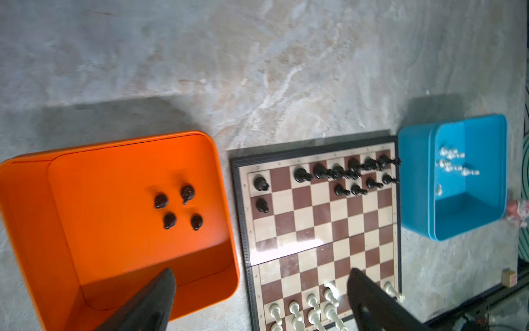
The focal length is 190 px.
Question: Which direction, right or left, would you tug the orange tray @ (92, 243) to get it nearer the middle of the image?
Options: right | left
Answer: right

Question: Turn this picture through a full turn: is the orange tray @ (92, 243) then on the left or right of it?
Options: right | left
Answer: left

